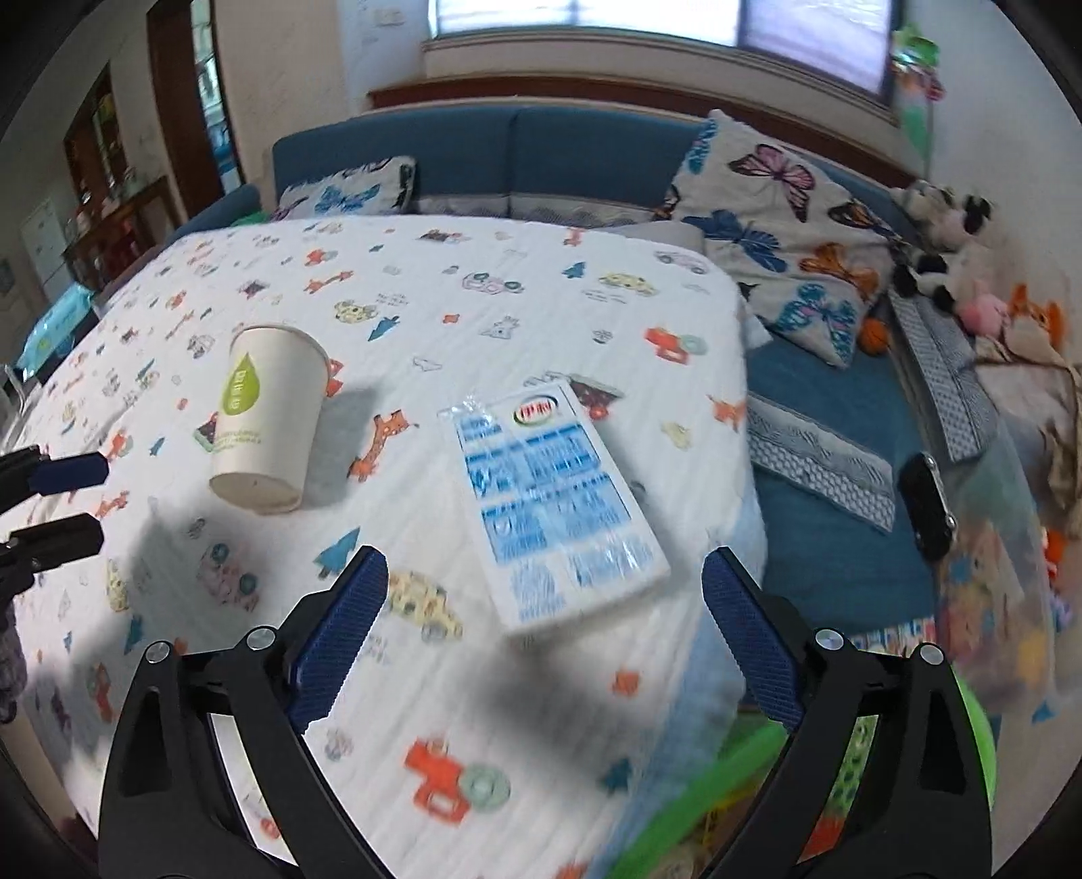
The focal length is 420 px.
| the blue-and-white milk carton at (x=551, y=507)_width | 6.1 centimetres |
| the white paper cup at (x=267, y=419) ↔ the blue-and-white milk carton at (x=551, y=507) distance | 14.1 centimetres |
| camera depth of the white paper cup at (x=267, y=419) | 16.9 centimetres |
